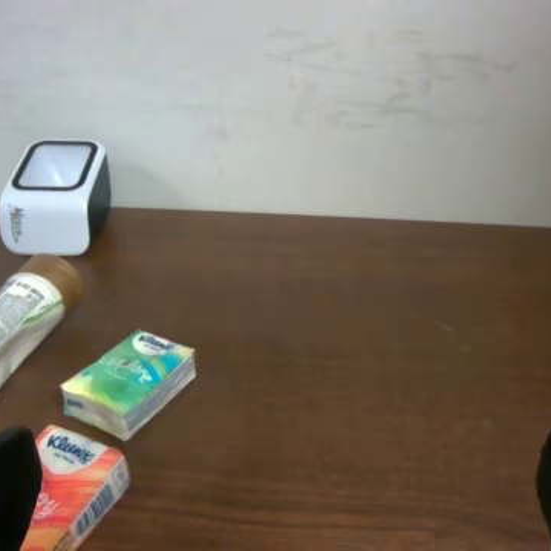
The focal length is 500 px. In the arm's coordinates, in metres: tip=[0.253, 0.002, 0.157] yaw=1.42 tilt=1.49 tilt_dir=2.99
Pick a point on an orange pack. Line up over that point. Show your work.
Orange pack: pixel (75, 475)
Where the gripper would land: below the picture
Gap right in the picture ≈ -0.105 m
Gap up in the picture ≈ 0.106 m
Picture right, in the arm's axes = (cos(yaw), sin(yaw)) = (cos(1.42), sin(1.42)) = (0.150, 0.989)
Picture up, in the arm's axes = (-sin(yaw), cos(yaw)) = (-0.989, 0.150)
Move = gap right * picture right + gap up * picture up = -0.105 * (0.150, 0.989) + 0.106 * (-0.989, 0.150) = (-0.121, -0.088) m
Goal = tip + move = (0.253, 0.002) + (-0.121, -0.088) = (0.132, -0.086) m
Distance to move = sqrt((-0.121)^2 + (-0.088)^2) = 0.150 m
Lined up to begin with (within 0.02 m)? 0.150 >= 0.02, so no
